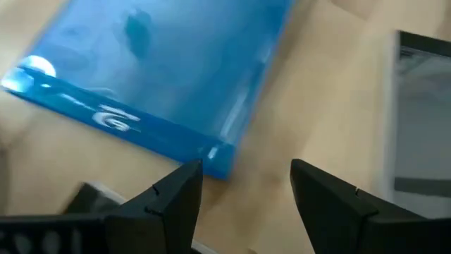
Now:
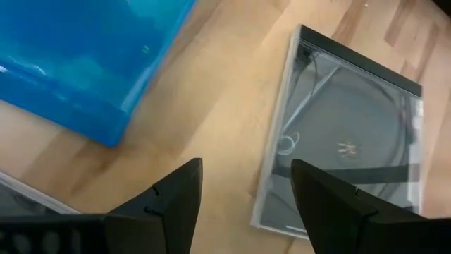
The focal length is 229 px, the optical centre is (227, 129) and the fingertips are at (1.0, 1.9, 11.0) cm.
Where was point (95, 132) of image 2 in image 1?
[202, 164]
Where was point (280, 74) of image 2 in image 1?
[380, 87]
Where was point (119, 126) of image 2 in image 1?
[225, 158]
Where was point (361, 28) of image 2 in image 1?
out of view
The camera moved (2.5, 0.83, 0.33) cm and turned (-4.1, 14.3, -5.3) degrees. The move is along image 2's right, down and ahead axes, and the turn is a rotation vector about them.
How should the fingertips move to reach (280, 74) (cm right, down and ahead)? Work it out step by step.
Same point in image 1: (380, 87)
Lens distortion: small
Without the rotation = (380, 87) rotated by (4.1, -14.3, 5.3) degrees = (313, 86)
Disparity in x = 313 - 280 = 33 px
Pixels from centre = 313 - 227 = 86 px
Depth = (focal length * move right - pixels from centre * move ahead) / disparity = (229 * 2.5 - 86 * 0.33) / 33 = (572.5 - 28.38) / 33 = 544.12 / 33 = 16.5 cm
Right of the camera = (x - centre x) * depth / focal length = (280 - 227) * 16.5 / 229 = 3.8 cm
Down from the camera = (y - centre y) * depth / focal length = (74 - 129) * 16.5 / 229 = -4.0 cm
Offset = (right, down, depth) - fingertips = (3.8, -4.0, 16.5) - (1.0, 1.9, 11.0) = (2.8, -5.9, 5.5) cm
If I closed now, would that point be between the fingertips? no
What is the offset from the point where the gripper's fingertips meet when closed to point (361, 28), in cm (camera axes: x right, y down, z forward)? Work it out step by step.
Same point in image 1: out of view, so can't triangulate
Depth by eye: about 19.7 cm
Right of the camera: about 11.7 cm
Down from the camera: about -8.8 cm
Offset = (right, down, depth) - fingertips = (11.7, -8.8, 19.7) - (1.0, 1.9, 11.0) = (10.7, -10.7, 8.7) cm
If I closed now, would that point be between the fingertips? no
